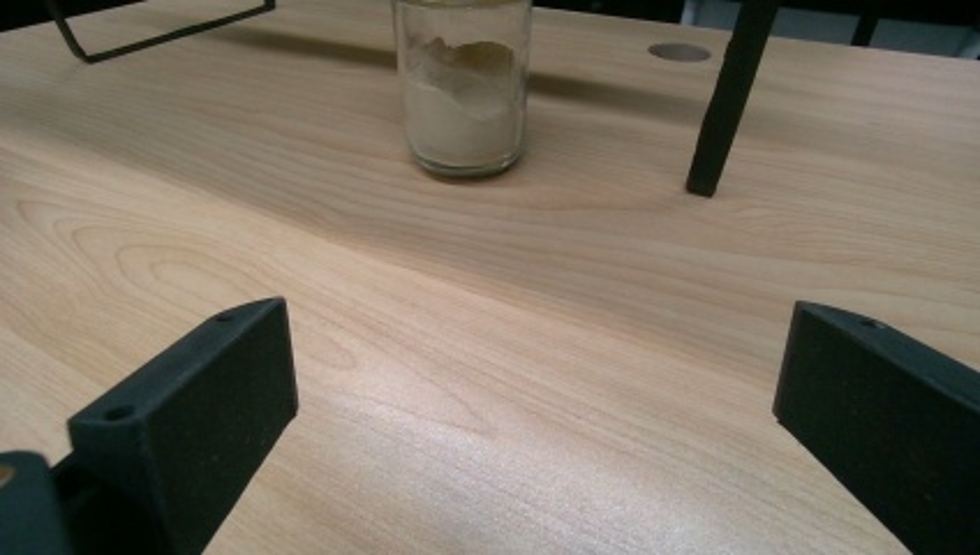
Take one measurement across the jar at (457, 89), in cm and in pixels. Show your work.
True size: about 5.6 cm
Edge pixels: (401, 89), (525, 89)
Size in pixels = 525 - 401 = 124 px
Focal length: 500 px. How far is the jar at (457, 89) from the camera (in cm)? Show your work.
Distance from the camera = focal length * true size / size in pixels = 500 * 5.6 / 124 = 22.6 cm
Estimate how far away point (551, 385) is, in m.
0.156
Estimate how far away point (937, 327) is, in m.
0.179
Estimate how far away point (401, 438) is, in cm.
14.2
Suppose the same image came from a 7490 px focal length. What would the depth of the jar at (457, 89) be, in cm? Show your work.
Distance from the camera = focal length * true size / size in pixels = 7490 * 5.6 / 124 = 338.3 cm
